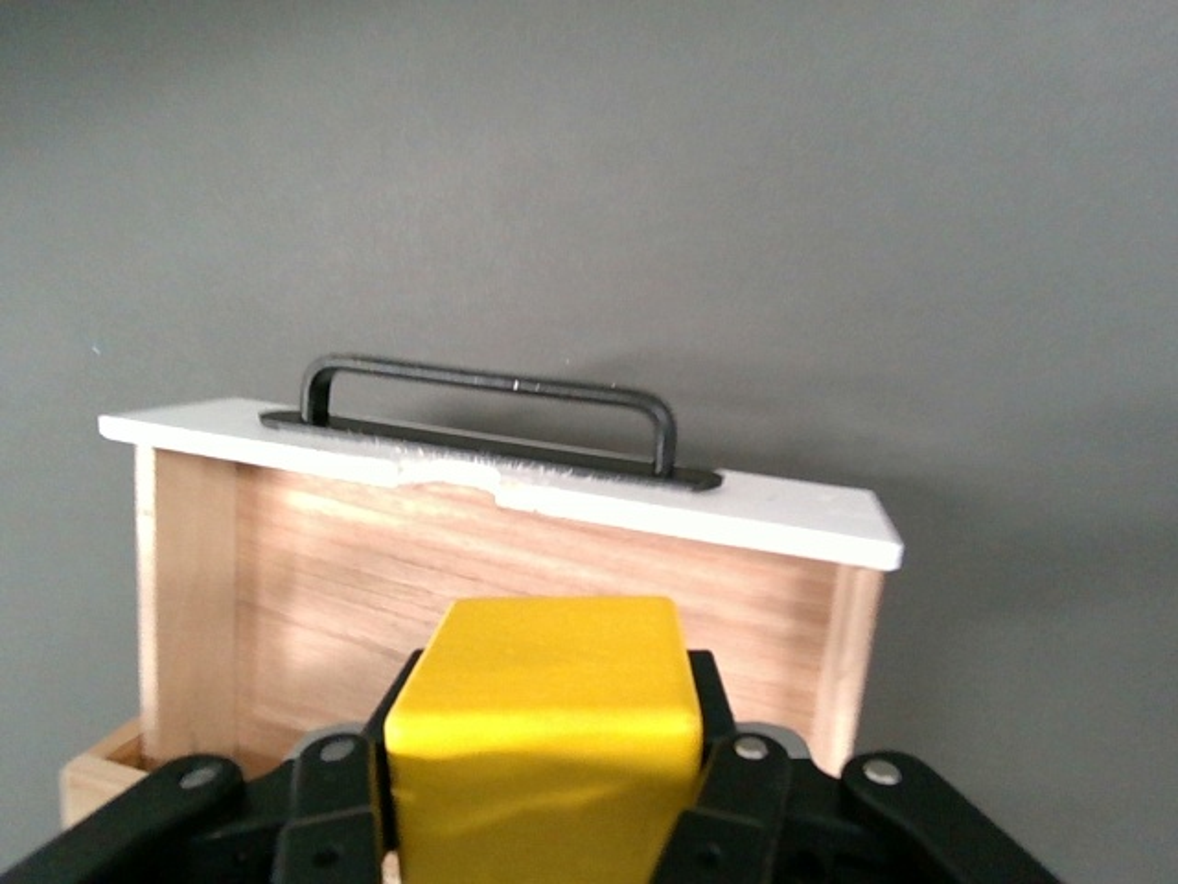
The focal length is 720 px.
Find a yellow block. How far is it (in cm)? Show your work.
Pixel: (545, 732)
Opposite edges: (387, 740), (700, 740)
Size in pixels = 700 - 387 = 313 px
Physical size ≈ 4.8 cm
Distance from the camera = focal length · physical size / size in pixels = 720 · 4.8 / 313 = 11.0 cm
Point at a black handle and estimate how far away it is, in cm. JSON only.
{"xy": [317, 382], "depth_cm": 31.3}
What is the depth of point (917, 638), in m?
0.42
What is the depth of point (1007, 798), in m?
0.42
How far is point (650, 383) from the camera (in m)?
0.42
